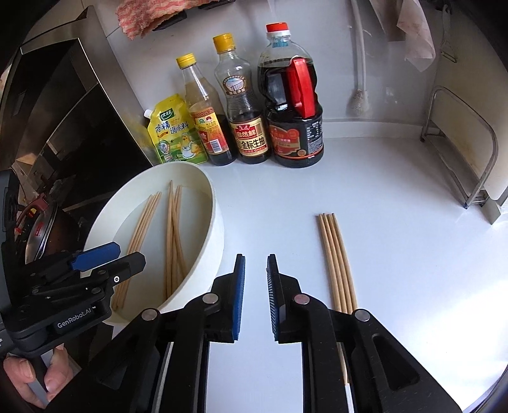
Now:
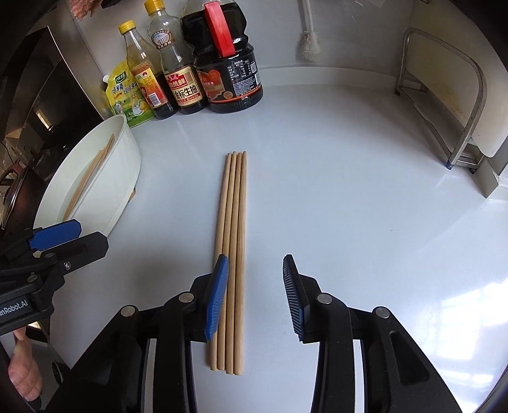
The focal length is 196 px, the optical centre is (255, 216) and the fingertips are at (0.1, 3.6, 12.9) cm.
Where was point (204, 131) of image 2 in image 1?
[269, 183]
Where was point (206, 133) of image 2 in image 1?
[271, 185]
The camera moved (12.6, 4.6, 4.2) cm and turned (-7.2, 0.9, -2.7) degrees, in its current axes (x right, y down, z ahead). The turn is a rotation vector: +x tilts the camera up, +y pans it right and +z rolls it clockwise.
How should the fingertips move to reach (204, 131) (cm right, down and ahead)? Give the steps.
In image 1: (269, 183)
Lens distortion: too large to triangulate
Depth by eye: about 28.6 cm
Right of the camera: about -8.1 cm
Down from the camera: about -13.5 cm
Offset = (right, down, depth) - fingertips = (-8.1, -13.5, 28.6) - (0.1, 3.6, 12.9) = (-8.2, -17.1, 15.7) cm
Would the fingertips close on that exact spot? no
